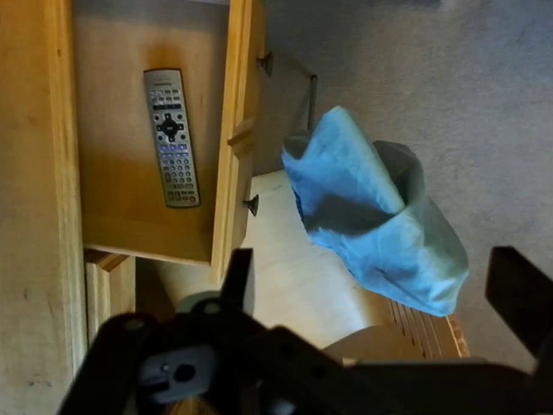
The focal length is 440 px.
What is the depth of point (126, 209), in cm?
67.6
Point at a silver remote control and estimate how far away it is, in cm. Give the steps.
Location: (165, 95)
Endpoints: (161, 68), (183, 207)
Apparent size = sqrt((183 - 161)^2 + (207 - 68)^2) = 141 px
Physical size: about 20.0 cm
Distance = focal length * physical size / apparent size = 440 * 20.0 / 141 = 62.4 cm
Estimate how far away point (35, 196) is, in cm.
50.4
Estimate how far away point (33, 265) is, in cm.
53.1
